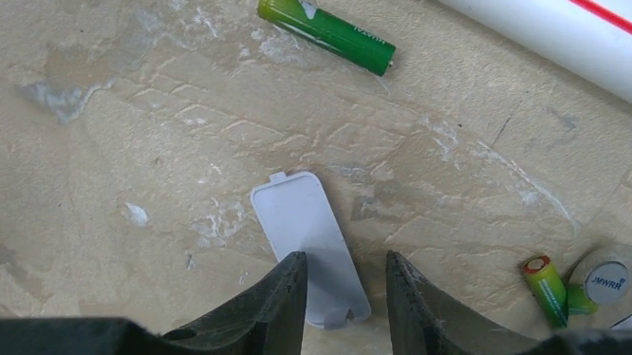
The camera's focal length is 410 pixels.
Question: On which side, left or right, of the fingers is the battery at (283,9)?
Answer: Left, that's it.

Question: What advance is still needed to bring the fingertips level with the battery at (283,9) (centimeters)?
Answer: 3.8 centimeters or so.

